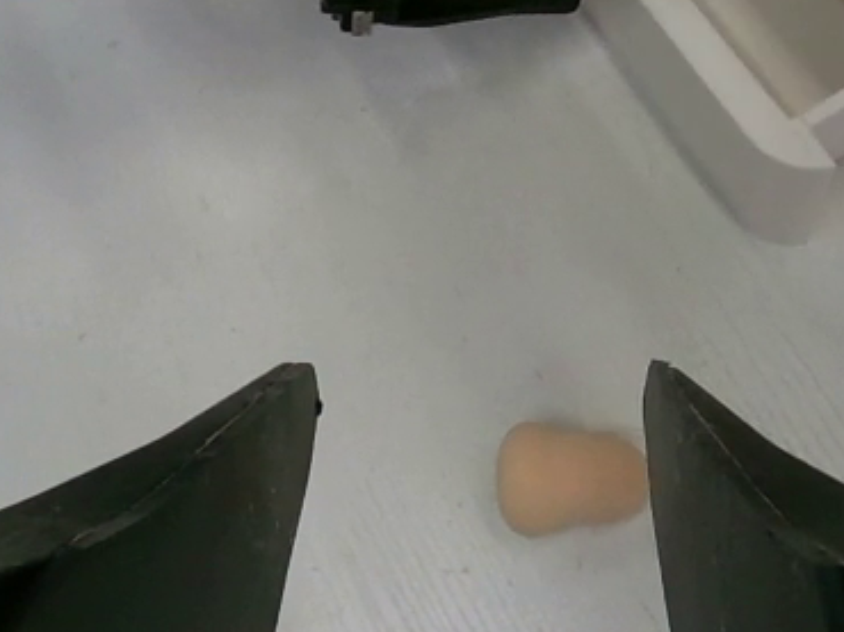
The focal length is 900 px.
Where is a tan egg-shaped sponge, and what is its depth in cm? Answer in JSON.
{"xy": [564, 480], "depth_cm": 30.2}
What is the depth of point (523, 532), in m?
0.312
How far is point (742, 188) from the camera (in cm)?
32.4
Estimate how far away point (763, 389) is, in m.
0.329
